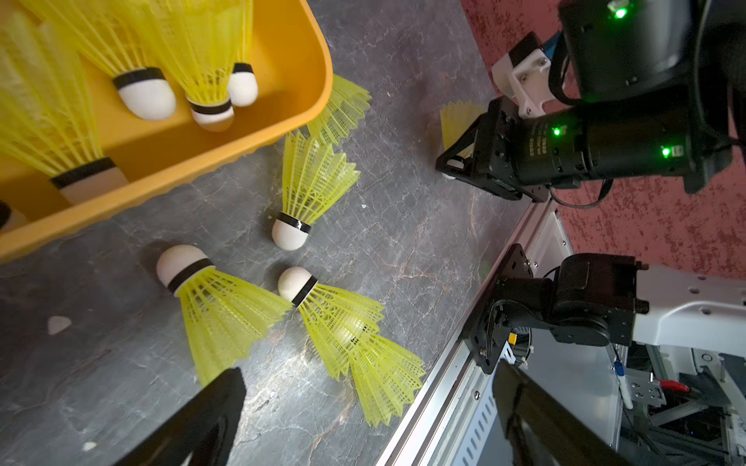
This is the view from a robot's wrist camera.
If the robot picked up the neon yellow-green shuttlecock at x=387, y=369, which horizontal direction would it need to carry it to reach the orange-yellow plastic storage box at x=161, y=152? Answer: left
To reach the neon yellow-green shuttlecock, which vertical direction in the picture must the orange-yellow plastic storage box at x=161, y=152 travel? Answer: down
